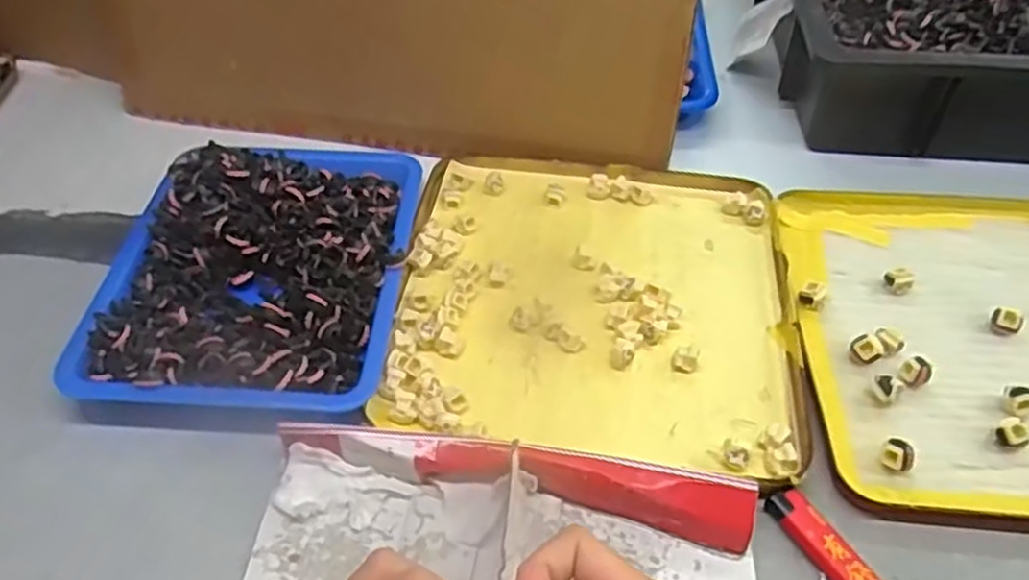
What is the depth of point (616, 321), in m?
0.476
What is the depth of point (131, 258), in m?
0.461
